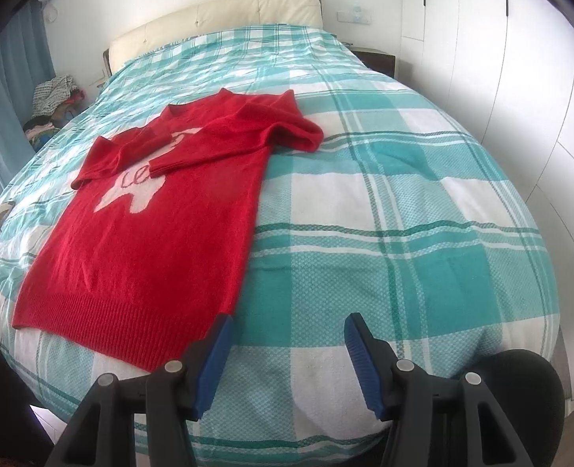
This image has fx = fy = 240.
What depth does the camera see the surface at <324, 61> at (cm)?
That's 72.2 centimeters.
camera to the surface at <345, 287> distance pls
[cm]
The depth is 17.1 centimeters.
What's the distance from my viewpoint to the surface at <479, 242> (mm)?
Looks like 171 millimeters.
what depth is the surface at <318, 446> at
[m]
That's 0.114 meters.
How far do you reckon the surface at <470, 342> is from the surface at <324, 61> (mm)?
Looks like 923 millimeters.
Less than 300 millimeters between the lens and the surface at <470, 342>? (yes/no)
Yes.
